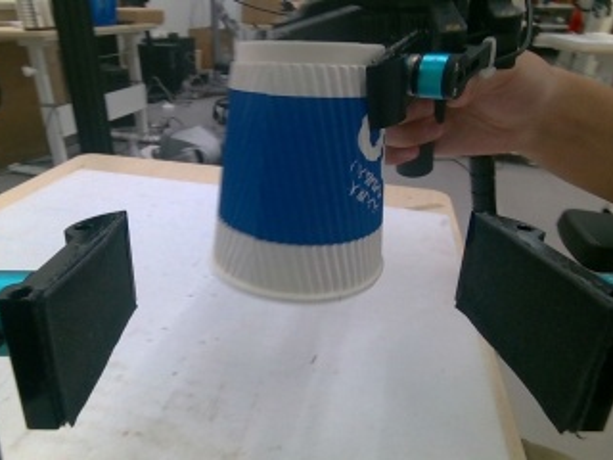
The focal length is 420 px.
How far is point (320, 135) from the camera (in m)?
0.137
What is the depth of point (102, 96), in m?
1.318
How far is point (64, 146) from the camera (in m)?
2.130
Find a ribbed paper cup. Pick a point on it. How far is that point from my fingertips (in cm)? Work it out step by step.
Where the fingertips would meet: at (294, 256), depth ≈ 11.4 cm
Ribbed paper cup: at (299, 238), depth ≈ 14.8 cm
Forward = object depth − fingertip depth = 14.8 − 11.4 = 3.4 cm
Right of the fingertips ≈ 0.5 cm
Down from the fingertips ≈ -0.4 cm
Total distance = √(forward² + right² + down²) = √(3.4² + 0.5² + (-0.4)²) = 3.5 cm
